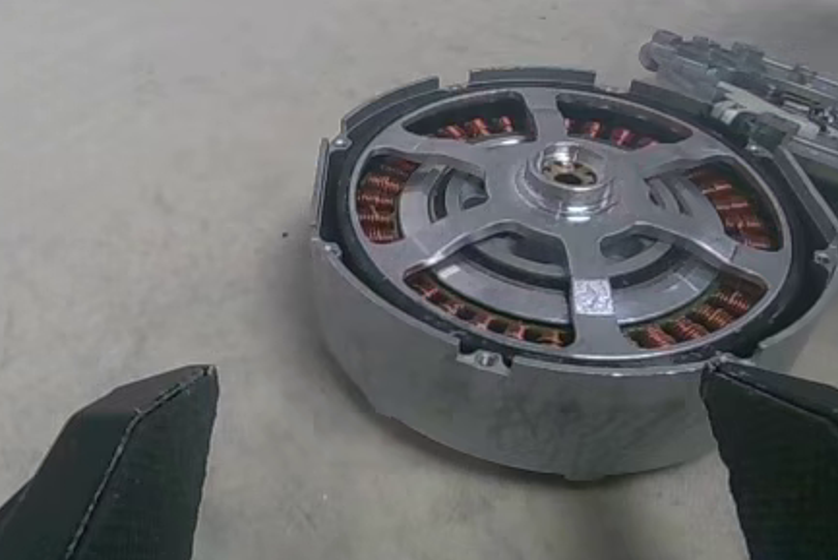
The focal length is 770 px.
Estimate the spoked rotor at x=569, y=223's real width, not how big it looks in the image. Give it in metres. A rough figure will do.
approx. 0.08 m
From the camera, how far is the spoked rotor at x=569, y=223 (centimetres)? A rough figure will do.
approx. 12 cm
